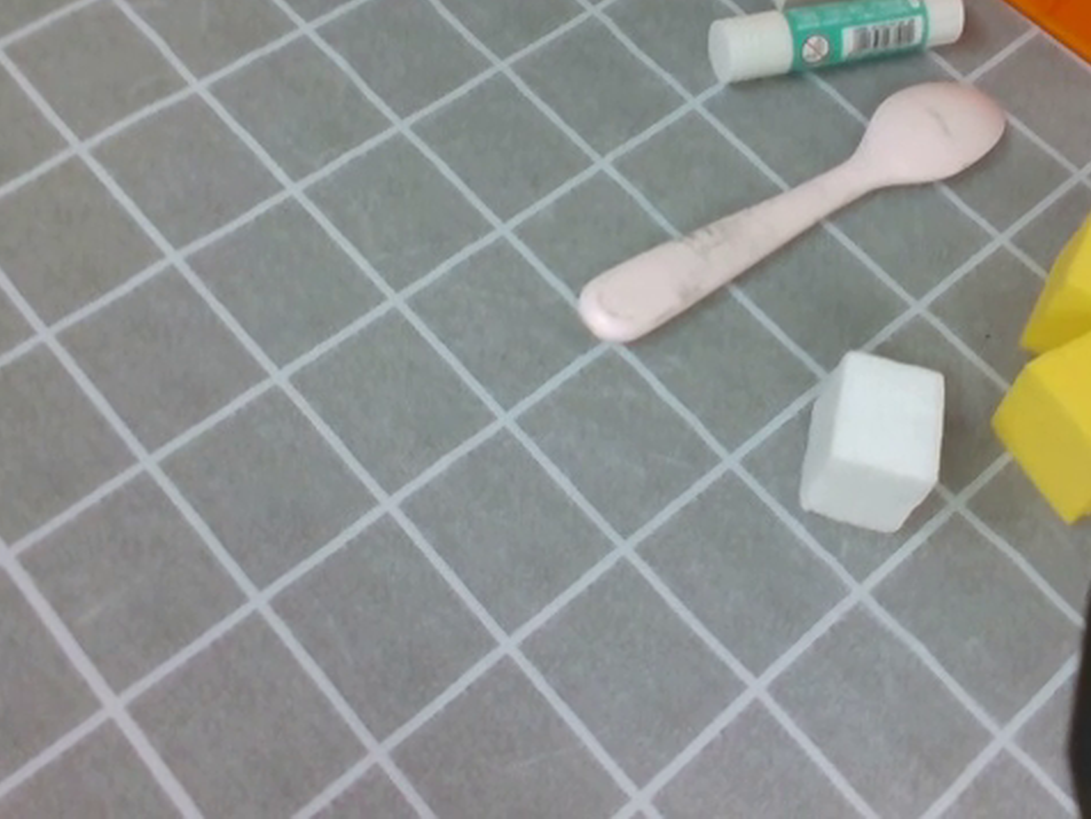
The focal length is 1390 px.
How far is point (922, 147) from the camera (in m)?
0.438
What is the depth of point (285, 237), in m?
0.406
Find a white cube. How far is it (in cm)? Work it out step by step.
Pixel: (869, 473)
Endpoints: (858, 527), (892, 360)
Span in the image = sqrt((892 - 858)^2 + (527 - 360)^2) = 170 px
Actual span: about 4.7 cm
Depth = focal length * actual span / span in the image = 1390 * 4.7 / 170 = 38.4 cm
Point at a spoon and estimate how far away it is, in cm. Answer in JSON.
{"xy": [929, 131], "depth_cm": 44.0}
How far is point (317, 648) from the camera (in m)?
0.346
